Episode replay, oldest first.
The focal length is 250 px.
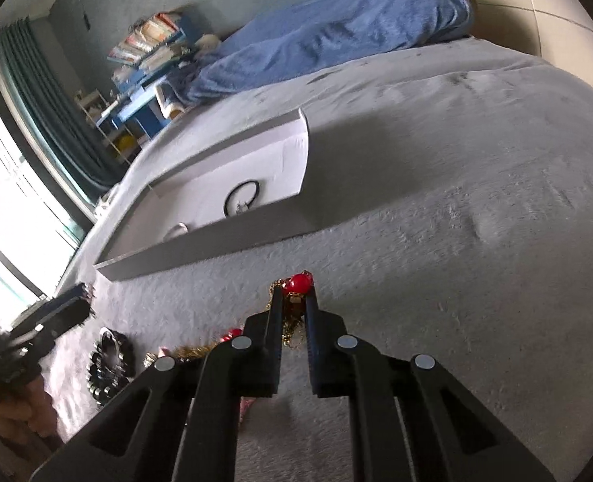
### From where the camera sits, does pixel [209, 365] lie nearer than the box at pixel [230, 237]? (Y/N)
Y

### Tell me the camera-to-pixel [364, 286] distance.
~141 millimetres

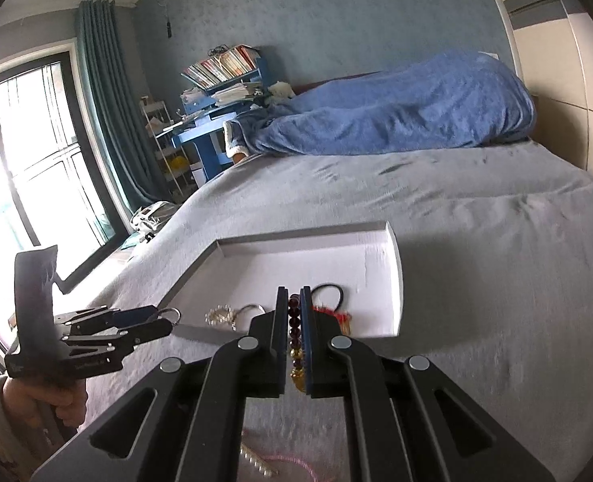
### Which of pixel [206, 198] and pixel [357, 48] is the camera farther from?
pixel [357, 48]

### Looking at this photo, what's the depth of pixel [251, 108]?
~1288 millimetres

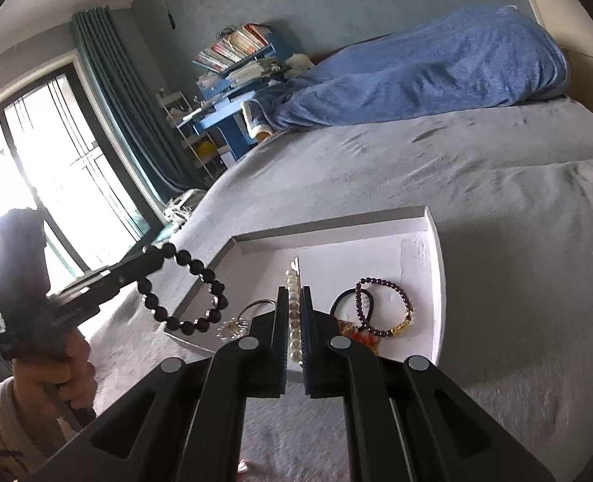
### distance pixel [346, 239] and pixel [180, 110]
~2286 millimetres

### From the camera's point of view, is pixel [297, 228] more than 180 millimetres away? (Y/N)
Y

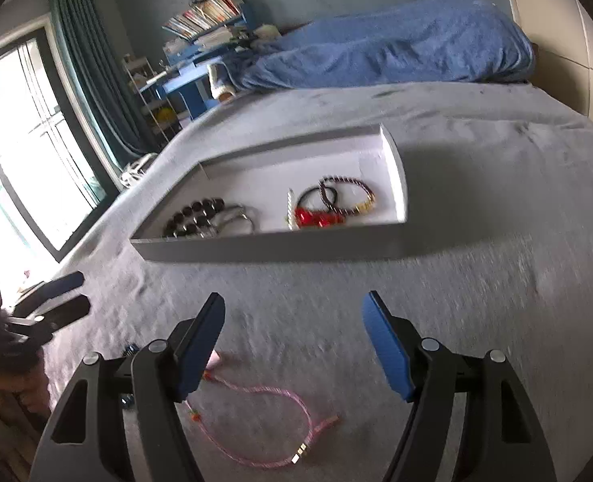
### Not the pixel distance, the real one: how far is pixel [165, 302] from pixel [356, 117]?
~445 millimetres

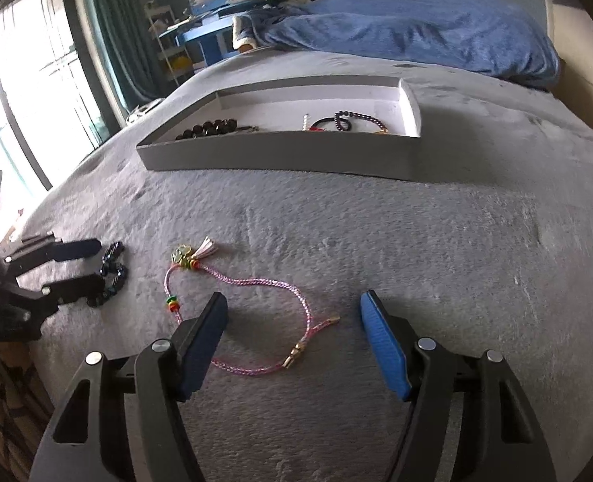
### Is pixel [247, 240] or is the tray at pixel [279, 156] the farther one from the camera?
the tray at pixel [279, 156]

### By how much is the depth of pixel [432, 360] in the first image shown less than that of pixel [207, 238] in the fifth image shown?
85 millimetres

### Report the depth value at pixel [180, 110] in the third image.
~1885 millimetres

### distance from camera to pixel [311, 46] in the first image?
~709 millimetres

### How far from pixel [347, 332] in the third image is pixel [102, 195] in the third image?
~2225 millimetres

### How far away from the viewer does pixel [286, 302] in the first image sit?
~116 millimetres

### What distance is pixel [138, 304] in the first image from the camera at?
~215 millimetres

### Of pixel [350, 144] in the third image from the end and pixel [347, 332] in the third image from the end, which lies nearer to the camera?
pixel [347, 332] in the third image from the end

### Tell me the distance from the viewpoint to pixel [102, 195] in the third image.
~1587 millimetres

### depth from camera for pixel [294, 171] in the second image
~821 millimetres

